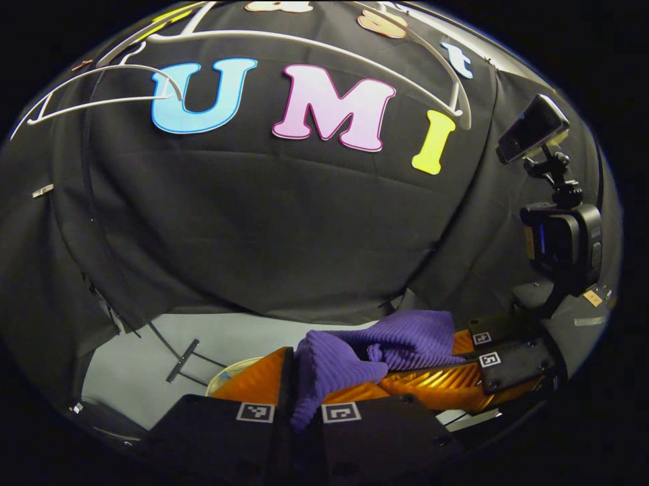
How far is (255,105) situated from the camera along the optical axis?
449 millimetres

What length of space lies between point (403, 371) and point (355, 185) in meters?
0.61

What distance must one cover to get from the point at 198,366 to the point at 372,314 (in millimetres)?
935

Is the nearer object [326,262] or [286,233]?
[286,233]

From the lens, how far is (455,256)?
0.91 metres

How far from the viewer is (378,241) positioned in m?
0.81

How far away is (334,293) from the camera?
92.8 centimetres

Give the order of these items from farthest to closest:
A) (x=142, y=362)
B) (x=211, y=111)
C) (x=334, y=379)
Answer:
(x=142, y=362) → (x=211, y=111) → (x=334, y=379)

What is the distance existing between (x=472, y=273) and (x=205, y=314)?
53.51 inches

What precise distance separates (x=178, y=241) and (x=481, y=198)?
126.7 centimetres

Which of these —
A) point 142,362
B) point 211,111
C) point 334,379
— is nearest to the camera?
point 334,379

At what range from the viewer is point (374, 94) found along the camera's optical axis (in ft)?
1.63

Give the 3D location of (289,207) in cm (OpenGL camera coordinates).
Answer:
(-10.7, 12.4, -64.6)

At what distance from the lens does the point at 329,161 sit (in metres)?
0.58

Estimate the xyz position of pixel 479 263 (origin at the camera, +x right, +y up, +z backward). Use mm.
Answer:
(725, -102, -811)

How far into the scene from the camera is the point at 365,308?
3.411 feet

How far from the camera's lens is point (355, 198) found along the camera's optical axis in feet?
2.22

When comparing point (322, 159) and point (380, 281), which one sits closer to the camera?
point (322, 159)

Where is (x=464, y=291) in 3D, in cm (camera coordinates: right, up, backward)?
(68.6, -26.1, -86.8)

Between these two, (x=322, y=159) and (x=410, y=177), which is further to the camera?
(x=410, y=177)

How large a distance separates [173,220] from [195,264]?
222mm

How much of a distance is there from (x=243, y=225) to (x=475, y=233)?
974mm

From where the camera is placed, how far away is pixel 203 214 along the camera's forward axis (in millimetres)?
600
